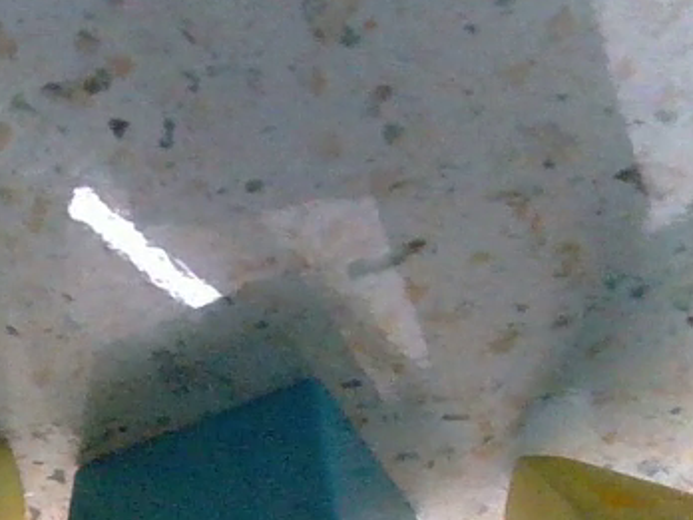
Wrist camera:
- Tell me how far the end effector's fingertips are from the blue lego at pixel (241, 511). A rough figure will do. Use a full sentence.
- The distance separating the blue lego at pixel (241, 511) from the fingertips is 2 centimetres.
